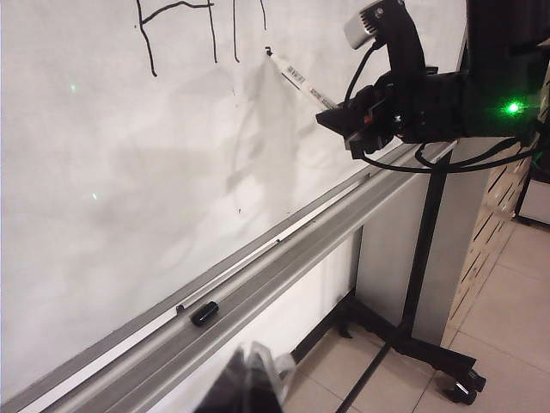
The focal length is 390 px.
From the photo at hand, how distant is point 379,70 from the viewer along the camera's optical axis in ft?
2.165

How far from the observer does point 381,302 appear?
5.209ft

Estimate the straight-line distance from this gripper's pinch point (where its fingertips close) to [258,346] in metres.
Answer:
1.241

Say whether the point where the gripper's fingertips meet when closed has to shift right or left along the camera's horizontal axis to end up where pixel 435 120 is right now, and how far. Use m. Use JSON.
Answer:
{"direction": "right", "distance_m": 0.141}

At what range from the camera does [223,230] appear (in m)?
0.485

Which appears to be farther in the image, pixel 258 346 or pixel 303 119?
pixel 258 346

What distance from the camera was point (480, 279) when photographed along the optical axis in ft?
6.034

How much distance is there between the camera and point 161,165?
0.376m

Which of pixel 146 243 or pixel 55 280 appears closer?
pixel 55 280

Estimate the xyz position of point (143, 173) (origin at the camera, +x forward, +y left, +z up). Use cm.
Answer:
(36.3, 12.9, 3.2)

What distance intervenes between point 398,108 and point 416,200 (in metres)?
0.999

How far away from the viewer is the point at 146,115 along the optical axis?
34.5 centimetres

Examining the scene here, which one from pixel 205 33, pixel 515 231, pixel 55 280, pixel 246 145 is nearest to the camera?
pixel 55 280

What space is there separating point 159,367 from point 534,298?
1.989 meters

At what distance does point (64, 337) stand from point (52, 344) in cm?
1.0

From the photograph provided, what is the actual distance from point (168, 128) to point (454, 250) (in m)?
1.178

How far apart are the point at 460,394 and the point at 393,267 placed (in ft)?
1.626

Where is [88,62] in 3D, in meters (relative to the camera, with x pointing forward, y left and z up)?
(0.292, 0.144, 0.108)

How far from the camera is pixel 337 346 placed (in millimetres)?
1629

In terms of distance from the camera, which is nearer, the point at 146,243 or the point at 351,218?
the point at 146,243

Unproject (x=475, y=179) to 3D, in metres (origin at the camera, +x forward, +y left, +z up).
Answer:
(1.170, -0.577, 0.084)

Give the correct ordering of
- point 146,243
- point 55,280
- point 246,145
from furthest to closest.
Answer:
1. point 246,145
2. point 146,243
3. point 55,280

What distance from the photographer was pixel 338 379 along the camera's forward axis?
1.498 meters

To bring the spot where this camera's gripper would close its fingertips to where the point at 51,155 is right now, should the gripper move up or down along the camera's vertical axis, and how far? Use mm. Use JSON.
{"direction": "up", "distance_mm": 77}

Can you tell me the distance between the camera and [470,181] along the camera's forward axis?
117.9cm

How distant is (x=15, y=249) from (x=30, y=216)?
0.090 feet

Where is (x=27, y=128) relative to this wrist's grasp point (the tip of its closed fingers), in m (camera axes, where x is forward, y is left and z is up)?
(0.179, 0.170, 0.093)
